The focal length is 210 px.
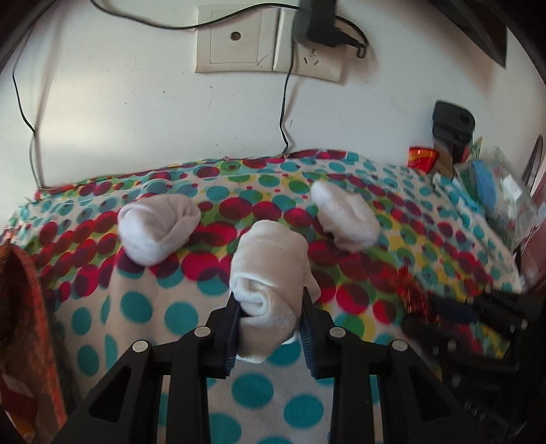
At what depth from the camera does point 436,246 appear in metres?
0.193

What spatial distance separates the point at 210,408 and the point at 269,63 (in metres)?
0.300

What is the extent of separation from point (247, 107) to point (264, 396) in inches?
10.77

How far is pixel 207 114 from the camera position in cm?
20.8

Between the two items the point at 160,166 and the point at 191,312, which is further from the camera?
the point at 160,166

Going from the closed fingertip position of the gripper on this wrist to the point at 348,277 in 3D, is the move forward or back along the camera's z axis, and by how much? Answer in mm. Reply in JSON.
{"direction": "forward", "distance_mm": 29}

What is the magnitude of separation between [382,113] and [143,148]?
1.119 ft

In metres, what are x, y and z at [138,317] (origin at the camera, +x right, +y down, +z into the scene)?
(-0.087, 0.054, 0.112)

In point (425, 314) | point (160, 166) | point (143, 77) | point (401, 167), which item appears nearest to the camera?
point (425, 314)

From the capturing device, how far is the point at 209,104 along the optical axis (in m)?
0.199

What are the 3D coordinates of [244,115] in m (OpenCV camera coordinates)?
(-0.030, -0.144, 0.220)

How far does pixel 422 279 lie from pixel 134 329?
0.800ft

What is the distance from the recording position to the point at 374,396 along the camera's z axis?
9.7cm

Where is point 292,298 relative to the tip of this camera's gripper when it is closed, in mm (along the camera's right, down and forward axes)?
(11, -6, -37)

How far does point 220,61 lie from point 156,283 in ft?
0.725

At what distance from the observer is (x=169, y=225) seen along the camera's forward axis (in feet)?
0.422

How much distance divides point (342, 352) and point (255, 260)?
5.7 cm

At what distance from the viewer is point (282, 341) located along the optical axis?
0.087 m

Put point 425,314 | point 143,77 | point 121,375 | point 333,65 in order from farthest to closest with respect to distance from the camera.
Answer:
1. point 333,65
2. point 143,77
3. point 425,314
4. point 121,375

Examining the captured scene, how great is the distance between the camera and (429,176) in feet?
1.039

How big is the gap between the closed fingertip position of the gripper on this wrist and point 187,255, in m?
0.073

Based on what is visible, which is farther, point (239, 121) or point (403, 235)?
point (239, 121)

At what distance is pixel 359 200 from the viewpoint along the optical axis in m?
0.174

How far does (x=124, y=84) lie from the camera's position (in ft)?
0.475

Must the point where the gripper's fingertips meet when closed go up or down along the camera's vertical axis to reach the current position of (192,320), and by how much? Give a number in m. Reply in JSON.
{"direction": "down", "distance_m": 0.022}

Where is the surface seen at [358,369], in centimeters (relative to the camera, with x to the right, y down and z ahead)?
(3.0, 4.5, 5.5)

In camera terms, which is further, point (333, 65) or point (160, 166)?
point (160, 166)
